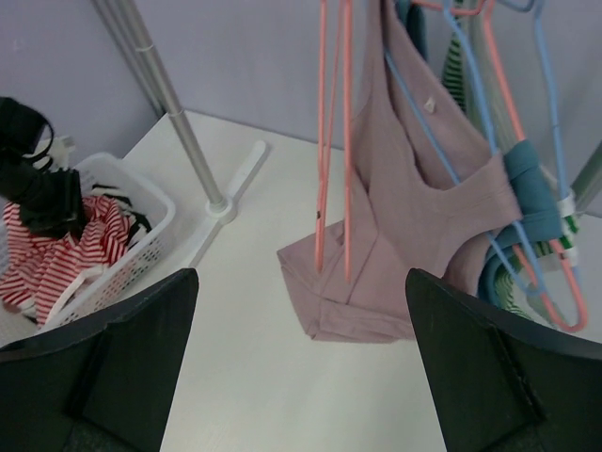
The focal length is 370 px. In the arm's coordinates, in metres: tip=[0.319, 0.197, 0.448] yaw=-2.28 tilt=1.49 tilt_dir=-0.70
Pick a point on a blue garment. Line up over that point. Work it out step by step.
Blue garment: at (540, 221)
Where the gripper would land: (346, 428)
Error right in the image: about 0.150 m
Error up in the image: about 0.074 m
Image right, in the arm's axes = (cos(yaw), sin(yaw)) = (cos(-2.28), sin(-2.28)) = (-0.651, -0.759)
Image up, in the arm's axes = (-sin(yaw), cos(yaw)) = (0.759, -0.651)
Move = error right * image right + error up * image up = 0.150 * (-0.651, -0.759) + 0.074 * (0.759, -0.651) = (-0.041, -0.162) m
New position = tip + move = (0.319, 0.197) + (-0.041, -0.162) = (0.278, 0.035) m
Length of the move = sqrt((-0.041)^2 + (-0.162)^2) = 0.167 m
Already lined up (within 0.02 m)? 0.167 >= 0.02, so no
